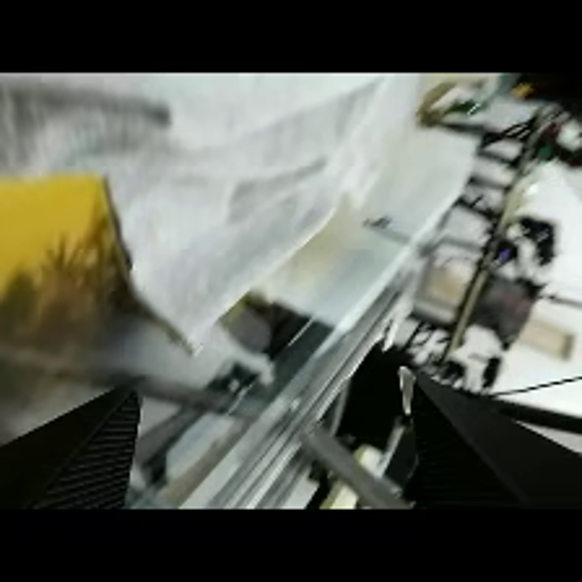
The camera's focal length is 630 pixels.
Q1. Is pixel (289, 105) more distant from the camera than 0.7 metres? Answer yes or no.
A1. no

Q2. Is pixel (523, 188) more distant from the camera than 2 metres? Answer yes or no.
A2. yes

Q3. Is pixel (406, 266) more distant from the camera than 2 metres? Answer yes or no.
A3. no

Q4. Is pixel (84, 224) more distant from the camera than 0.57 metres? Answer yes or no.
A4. no

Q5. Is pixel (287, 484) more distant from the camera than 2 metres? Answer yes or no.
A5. no

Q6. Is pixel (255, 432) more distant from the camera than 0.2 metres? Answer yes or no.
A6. yes

